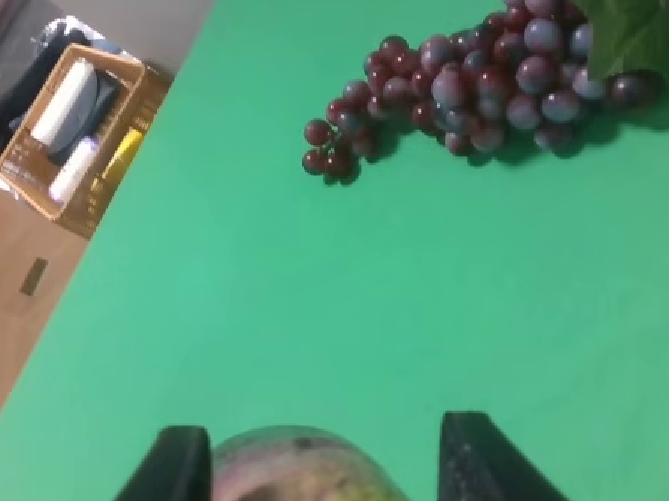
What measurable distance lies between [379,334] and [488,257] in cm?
7.4

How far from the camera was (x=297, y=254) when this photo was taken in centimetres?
58.0

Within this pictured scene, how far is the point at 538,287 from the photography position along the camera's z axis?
43.5 cm

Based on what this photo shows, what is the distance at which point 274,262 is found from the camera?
23.40 inches

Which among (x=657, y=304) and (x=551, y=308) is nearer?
(x=657, y=304)

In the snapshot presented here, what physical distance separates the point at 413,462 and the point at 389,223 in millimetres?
151

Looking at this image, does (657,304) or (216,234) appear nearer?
(657,304)

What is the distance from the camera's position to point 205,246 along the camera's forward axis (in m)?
0.665

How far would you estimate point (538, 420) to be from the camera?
0.401 m

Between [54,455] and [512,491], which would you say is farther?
[54,455]

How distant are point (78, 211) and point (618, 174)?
940 mm

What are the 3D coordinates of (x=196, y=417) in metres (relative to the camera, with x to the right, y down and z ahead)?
(-0.087, 0.106, 0.571)

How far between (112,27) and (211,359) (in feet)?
2.331

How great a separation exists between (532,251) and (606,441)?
0.351ft

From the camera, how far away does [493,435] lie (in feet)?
0.367

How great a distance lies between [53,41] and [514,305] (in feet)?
4.803

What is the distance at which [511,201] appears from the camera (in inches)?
18.64

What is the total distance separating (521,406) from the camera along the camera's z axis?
1.345 ft

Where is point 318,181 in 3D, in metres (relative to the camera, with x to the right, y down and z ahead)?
(-0.011, -0.046, 0.604)

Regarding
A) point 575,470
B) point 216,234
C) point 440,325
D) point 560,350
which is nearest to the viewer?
point 575,470

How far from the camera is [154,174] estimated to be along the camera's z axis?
782 mm

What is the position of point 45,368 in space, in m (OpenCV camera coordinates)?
(-0.240, 0.098, 0.746)

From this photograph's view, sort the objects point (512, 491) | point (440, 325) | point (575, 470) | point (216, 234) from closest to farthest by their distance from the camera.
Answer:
point (512, 491), point (575, 470), point (440, 325), point (216, 234)
